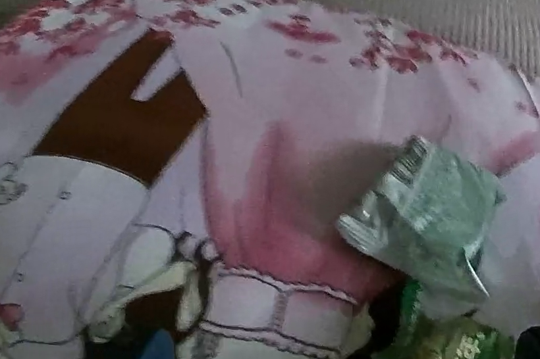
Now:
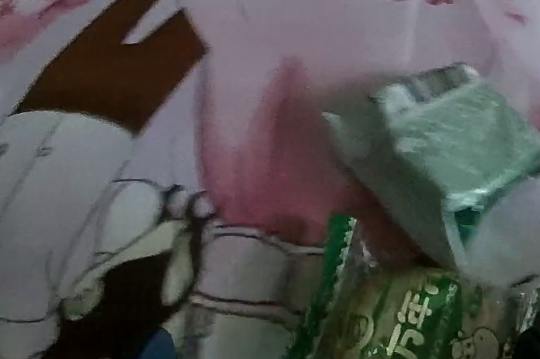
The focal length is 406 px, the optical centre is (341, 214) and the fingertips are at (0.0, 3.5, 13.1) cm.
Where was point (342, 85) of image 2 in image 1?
[323, 149]
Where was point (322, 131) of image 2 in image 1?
[308, 189]
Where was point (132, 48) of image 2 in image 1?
[140, 104]
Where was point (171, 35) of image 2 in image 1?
[174, 94]
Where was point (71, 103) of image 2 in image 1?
[87, 152]
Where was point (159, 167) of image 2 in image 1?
[171, 217]
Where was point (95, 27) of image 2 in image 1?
[103, 79]
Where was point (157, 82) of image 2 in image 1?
[165, 139]
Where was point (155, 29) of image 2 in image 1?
[160, 88]
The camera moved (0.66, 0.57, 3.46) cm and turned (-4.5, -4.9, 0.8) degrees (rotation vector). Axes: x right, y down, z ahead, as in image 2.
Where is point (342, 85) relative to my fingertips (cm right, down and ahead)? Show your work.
Match in image 1: (323, 149)
Lens distortion: too large to triangulate
Depth ≈ 16.3 cm
Right of the camera ≈ 0.0 cm
Down from the camera ≈ -5.4 cm
From the fingertips = (right, down, depth) - fingertips = (0.0, -5.4, 16.3) - (0.0, 3.5, 13.1) = (0.0, -8.9, 3.2) cm
Would the fingertips close on that exact spot? no
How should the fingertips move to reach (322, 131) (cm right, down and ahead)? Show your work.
Match in image 1: (308, 189)
Lens distortion: too large to triangulate
Depth ≈ 15.1 cm
Right of the camera = (x - centre x) · depth / focal length = (322 - 341) · 15.1 / 406 = -0.7 cm
Down from the camera = (y - centre y) · depth / focal length = (131 - 214) · 15.1 / 406 = -3.1 cm
From the fingertips = (right, down, depth) - fingertips = (-0.7, -3.1, 15.1) - (0.0, 3.5, 13.1) = (-0.7, -6.6, 2.0) cm
Would the fingertips close on that exact spot? no
